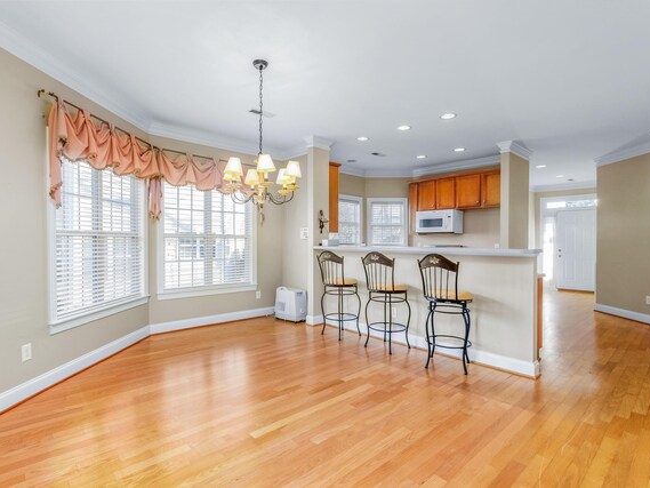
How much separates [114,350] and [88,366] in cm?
37

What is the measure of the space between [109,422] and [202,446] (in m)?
0.75

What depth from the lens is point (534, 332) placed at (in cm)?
311

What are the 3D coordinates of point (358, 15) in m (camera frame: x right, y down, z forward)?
(0.21, -1.45, 2.19)

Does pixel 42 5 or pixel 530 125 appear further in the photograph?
pixel 530 125

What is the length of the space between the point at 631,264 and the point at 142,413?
6796mm

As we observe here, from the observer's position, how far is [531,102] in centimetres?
362

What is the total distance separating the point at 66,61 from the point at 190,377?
2794 mm

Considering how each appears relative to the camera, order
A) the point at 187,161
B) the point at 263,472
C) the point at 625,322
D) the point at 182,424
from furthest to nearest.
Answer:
the point at 625,322, the point at 187,161, the point at 182,424, the point at 263,472

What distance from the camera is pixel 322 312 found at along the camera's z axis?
184 inches

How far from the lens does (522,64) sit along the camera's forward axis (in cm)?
285

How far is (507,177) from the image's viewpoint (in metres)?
5.10

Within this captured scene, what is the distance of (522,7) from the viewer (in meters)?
2.16

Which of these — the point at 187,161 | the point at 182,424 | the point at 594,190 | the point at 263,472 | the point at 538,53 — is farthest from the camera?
the point at 594,190

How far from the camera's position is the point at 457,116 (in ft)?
13.2

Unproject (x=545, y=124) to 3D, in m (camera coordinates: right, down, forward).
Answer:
(2.64, -1.44, 4.26)

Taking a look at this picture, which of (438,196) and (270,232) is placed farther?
(438,196)

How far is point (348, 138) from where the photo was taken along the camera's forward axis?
4864mm

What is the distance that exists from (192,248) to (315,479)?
3490mm

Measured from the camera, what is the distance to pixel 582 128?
4438mm

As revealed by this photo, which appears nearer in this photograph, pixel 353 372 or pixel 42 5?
pixel 42 5

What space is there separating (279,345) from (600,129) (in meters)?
4.77

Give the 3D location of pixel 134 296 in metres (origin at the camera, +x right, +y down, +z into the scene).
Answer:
(-2.20, 0.60, 3.86)
